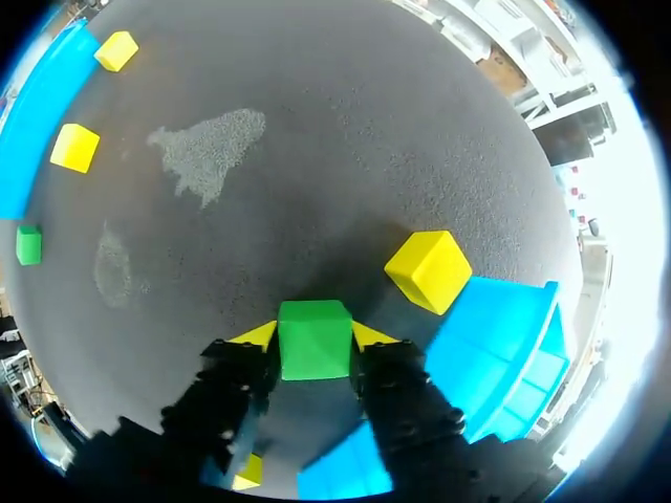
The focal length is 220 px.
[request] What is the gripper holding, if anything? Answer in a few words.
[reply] A green cube
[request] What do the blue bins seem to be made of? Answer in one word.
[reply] Plastic
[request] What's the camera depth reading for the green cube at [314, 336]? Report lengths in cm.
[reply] Approximately 8.2cm
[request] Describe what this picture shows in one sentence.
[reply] A gripper holds a green cube above a dark grey table with yellow cubes, another green cube and blue containers around it.
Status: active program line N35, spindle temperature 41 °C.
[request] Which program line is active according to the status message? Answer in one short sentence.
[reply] The active program line is N35.
